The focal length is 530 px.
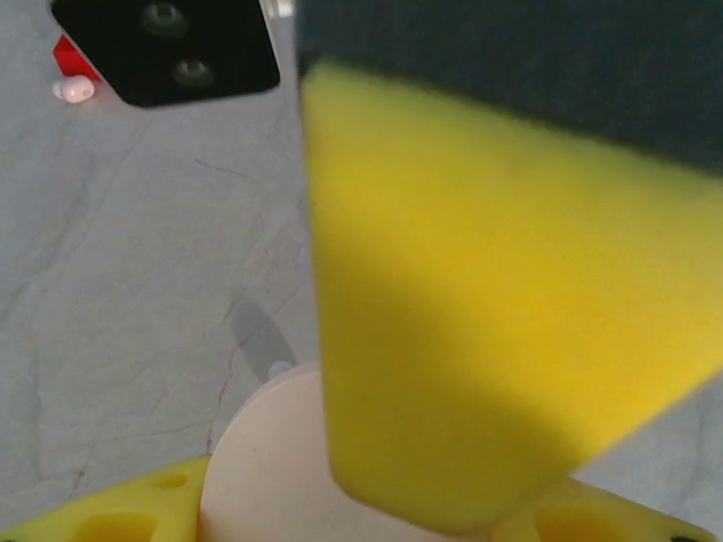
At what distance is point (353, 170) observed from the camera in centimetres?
3.3

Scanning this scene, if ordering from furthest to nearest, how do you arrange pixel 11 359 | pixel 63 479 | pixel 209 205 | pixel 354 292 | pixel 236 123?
pixel 236 123 > pixel 209 205 > pixel 11 359 > pixel 63 479 > pixel 354 292

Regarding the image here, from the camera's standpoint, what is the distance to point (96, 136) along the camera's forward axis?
1.101 ft

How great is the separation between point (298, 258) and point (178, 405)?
0.322 feet

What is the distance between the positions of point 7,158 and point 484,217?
1.232 feet

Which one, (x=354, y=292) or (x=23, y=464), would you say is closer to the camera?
(x=354, y=292)

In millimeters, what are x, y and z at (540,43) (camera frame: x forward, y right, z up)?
(33, 11, 14)

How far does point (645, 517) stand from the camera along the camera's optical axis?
0.067 metres

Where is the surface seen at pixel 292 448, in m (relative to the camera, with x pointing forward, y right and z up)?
(0.068, -0.009, -0.023)

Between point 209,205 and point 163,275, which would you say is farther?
point 209,205

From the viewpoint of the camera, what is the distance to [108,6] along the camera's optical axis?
10.5 cm

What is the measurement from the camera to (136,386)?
23.8 cm

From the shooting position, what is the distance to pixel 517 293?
0.112 feet

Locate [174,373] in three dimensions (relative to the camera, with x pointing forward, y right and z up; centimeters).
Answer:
(24.3, -8.8, -4.8)

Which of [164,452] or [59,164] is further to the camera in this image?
[59,164]

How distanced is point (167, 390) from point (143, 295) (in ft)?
0.186

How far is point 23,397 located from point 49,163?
0.158 meters

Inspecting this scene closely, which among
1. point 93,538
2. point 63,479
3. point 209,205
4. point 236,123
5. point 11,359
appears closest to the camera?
point 93,538

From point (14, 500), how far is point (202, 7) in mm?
209

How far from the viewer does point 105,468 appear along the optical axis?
0.709ft

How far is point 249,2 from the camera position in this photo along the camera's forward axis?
0.110 metres

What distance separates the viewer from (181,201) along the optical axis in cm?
30.7
